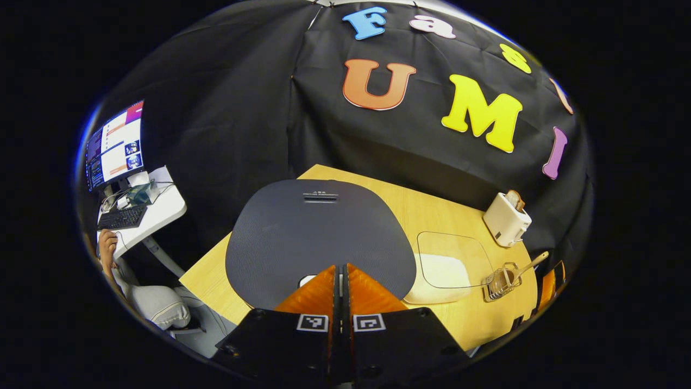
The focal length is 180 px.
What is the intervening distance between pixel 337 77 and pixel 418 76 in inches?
13.47

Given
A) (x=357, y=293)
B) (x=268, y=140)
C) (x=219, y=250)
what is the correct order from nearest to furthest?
(x=357, y=293) → (x=219, y=250) → (x=268, y=140)

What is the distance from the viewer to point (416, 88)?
1.640ft

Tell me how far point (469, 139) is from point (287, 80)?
34.12 inches

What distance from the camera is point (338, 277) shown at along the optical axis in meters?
0.120

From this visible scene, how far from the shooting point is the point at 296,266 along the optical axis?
144mm

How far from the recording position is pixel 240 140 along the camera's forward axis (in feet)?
2.241

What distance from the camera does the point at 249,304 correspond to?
9.9 centimetres

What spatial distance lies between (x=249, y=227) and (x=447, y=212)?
0.673 meters

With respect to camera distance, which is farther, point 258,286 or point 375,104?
point 375,104

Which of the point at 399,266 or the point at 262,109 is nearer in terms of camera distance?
the point at 399,266

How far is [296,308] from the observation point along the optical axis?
74 millimetres

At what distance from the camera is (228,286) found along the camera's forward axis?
249 millimetres

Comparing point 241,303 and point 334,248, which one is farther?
point 241,303

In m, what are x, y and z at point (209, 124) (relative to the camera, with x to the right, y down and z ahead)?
(-0.610, -0.360, 0.530)

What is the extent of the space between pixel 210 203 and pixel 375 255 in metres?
0.960

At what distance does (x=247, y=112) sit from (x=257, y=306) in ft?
2.767

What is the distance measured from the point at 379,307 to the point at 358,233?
11.8 cm

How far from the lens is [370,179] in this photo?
0.765 m

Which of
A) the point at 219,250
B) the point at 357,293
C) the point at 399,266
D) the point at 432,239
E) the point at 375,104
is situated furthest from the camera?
the point at 375,104

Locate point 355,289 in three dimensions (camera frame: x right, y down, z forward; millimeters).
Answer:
(7, 73, 100)

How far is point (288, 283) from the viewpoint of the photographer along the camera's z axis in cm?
12.6

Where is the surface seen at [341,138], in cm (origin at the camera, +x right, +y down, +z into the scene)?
(-1.7, -27.7, 71.9)
